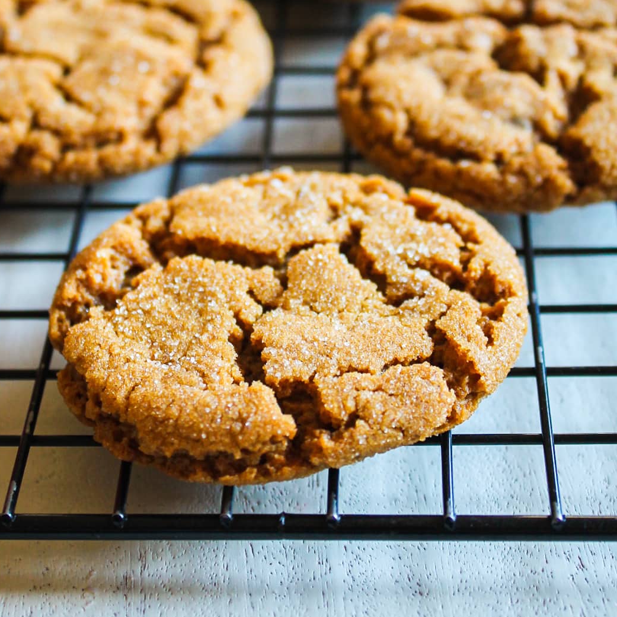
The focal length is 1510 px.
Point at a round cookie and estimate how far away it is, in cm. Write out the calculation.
Location: (287, 323)
Edges: (59, 349), (523, 294)
Span in the image = √((523 - 59)² + (349 - 294)²) = 467 px
Physical span ≈ 7.9 cm
Distance from the camera = focal length × physical span / span in the image = 1510 × 7.9 / 467 = 25.5 cm
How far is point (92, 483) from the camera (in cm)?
26.1
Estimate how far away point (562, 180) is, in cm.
28.2
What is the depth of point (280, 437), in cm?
24.1
